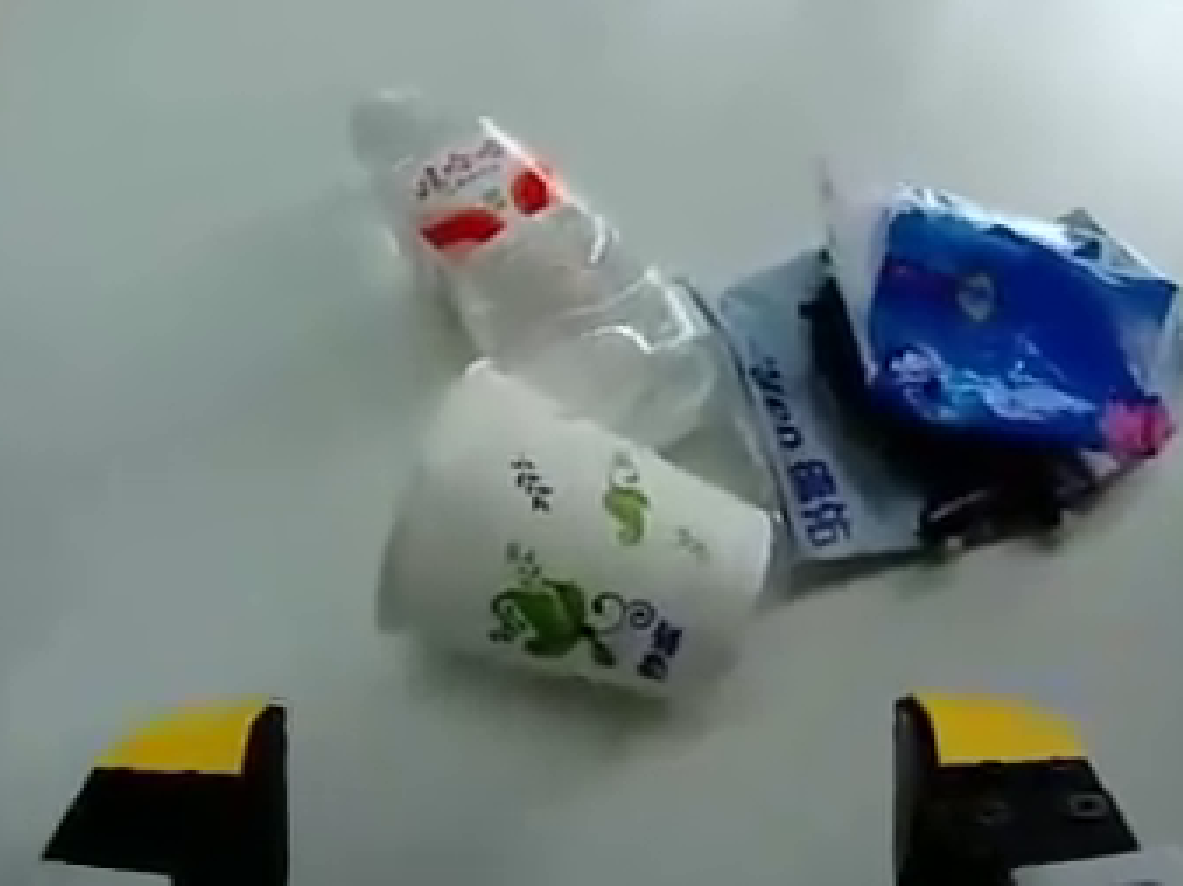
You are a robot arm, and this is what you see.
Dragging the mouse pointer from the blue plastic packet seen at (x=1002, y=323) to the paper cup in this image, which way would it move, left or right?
left
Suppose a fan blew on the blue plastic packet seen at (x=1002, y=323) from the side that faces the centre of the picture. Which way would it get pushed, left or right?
right
